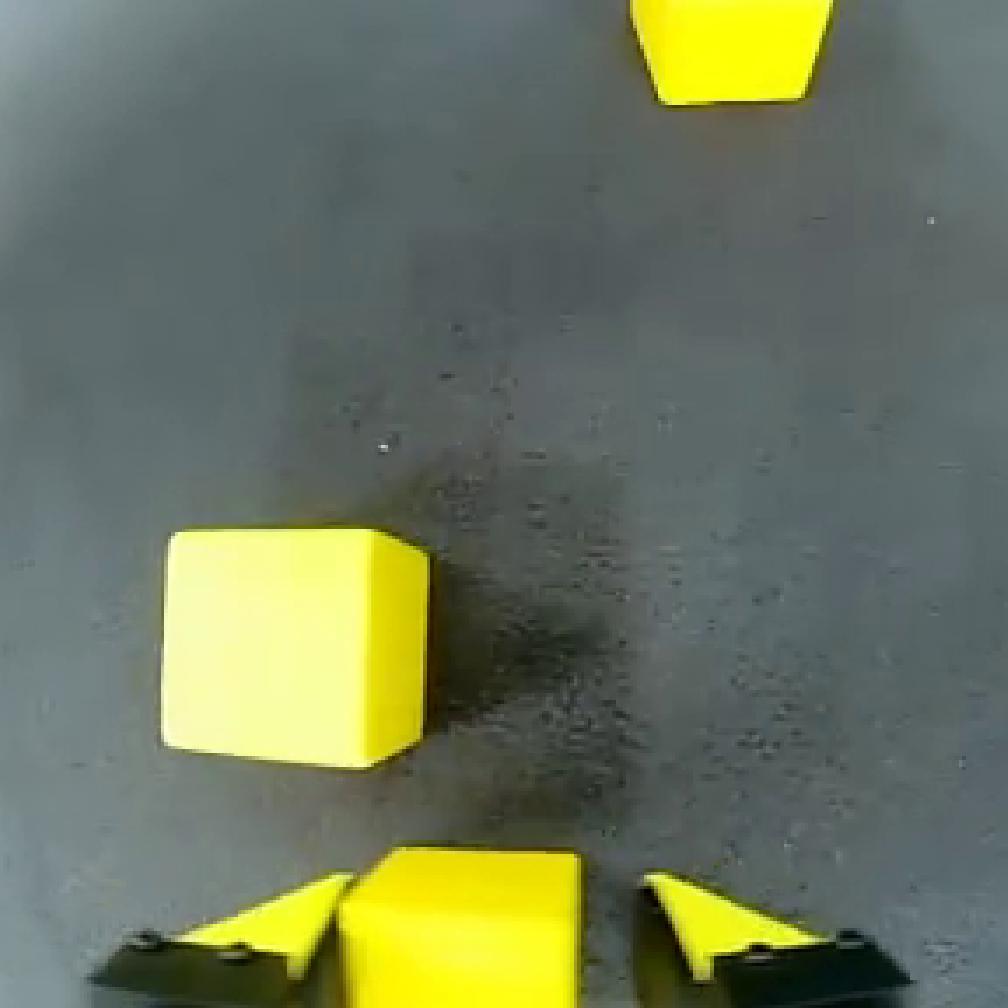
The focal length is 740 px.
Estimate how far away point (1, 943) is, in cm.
12.6
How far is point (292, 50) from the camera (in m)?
0.126
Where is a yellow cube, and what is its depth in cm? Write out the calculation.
Location: (288, 624)
Opposite edges: (290, 762), (299, 531)
Size in pixels = sqrt((299 - 290)^2 + (762 - 531)^2) = 231 px
Actual size: about 2.8 cm
Distance from the camera = focal length * actual size / size in pixels = 740 * 2.8 / 231 = 9.0 cm
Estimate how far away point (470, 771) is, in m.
0.115
